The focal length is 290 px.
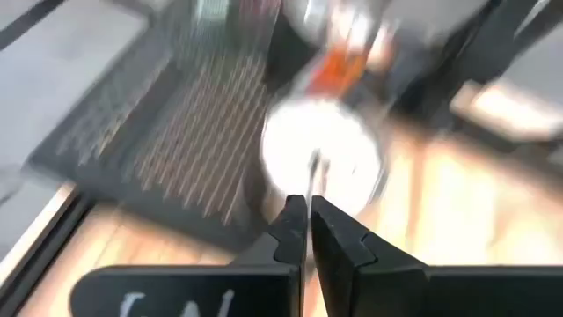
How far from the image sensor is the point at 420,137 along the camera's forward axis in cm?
49.0

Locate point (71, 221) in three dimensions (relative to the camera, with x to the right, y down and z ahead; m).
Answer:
(-0.221, 0.062, 0.294)

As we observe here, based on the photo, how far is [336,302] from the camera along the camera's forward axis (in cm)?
7.4

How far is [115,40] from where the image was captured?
1.322 metres

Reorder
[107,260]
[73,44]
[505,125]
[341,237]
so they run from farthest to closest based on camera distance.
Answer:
[73,44] > [505,125] > [107,260] > [341,237]

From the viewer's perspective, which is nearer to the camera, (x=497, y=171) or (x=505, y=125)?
(x=497, y=171)

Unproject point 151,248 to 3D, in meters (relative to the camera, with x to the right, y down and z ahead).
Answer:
(-0.144, 0.095, 0.309)

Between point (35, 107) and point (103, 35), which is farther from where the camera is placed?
point (103, 35)

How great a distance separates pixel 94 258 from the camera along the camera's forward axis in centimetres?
29.1

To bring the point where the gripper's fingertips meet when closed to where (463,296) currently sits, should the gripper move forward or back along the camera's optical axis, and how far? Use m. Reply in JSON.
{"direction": "back", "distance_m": 0.074}

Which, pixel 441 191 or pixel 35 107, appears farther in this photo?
pixel 35 107

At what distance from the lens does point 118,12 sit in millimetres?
1390

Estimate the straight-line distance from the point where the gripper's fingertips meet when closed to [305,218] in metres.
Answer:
0.025

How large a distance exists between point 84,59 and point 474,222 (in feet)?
5.004

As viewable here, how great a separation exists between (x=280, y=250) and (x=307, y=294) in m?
0.304

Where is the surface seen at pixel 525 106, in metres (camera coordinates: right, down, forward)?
(0.526, -0.120, 0.613)

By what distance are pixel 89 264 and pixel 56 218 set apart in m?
0.057

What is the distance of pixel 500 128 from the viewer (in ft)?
1.748

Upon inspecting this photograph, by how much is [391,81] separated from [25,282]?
548 millimetres

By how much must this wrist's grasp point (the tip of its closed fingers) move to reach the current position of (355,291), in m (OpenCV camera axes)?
(0.005, 0.008, -0.050)

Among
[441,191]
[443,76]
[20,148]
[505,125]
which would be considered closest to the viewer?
[443,76]

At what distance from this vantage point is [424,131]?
0.497 m

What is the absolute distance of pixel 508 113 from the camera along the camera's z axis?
1.913 ft

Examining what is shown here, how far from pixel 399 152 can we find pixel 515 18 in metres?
0.220

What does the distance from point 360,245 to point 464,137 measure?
1.727 feet

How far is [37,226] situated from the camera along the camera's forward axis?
0.902 ft

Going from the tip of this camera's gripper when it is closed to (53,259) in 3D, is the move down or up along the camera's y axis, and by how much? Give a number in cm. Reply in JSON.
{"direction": "down", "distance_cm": 7.8}
